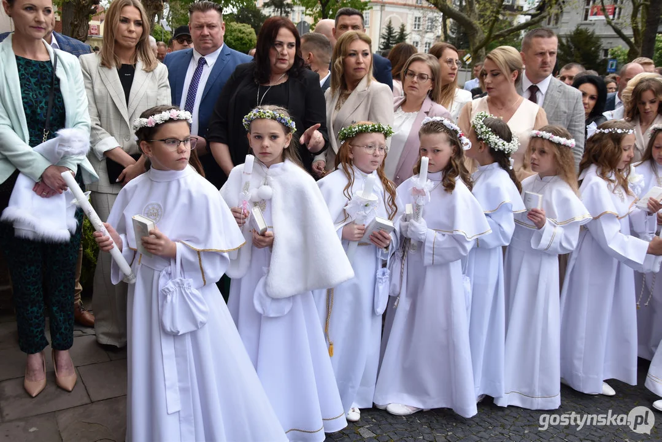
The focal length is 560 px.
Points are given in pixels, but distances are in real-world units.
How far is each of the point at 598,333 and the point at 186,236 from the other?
3.36 m

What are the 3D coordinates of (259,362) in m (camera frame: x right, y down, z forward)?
(-0.43, 0.84, 3.30)

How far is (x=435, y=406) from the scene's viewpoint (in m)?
3.93

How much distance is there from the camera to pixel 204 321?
284 centimetres

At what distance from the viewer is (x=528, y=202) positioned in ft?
13.1

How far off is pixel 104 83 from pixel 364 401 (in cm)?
295

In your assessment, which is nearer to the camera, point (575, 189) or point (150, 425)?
point (150, 425)

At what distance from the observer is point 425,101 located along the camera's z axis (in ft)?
15.1

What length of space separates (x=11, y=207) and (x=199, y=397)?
1593 mm

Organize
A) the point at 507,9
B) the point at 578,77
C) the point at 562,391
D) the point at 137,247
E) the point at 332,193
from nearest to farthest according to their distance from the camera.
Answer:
the point at 137,247
the point at 332,193
the point at 562,391
the point at 578,77
the point at 507,9

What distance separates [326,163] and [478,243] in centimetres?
138

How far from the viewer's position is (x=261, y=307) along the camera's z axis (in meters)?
3.22

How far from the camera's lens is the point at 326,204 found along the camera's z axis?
3523 millimetres

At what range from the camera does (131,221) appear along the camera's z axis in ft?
9.87

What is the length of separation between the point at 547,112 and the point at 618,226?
1.32 m

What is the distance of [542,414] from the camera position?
4.04 metres

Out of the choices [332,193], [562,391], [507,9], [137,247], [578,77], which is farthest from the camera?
[507,9]

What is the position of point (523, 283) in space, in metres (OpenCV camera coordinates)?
(1.45, 0.47, 4.19)

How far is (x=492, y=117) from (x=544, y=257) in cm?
111

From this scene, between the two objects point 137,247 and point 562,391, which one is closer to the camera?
point 137,247

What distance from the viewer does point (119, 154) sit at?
396 cm

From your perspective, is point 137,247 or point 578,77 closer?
point 137,247

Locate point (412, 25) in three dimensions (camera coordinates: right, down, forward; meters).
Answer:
(10.91, -26.13, 74.44)
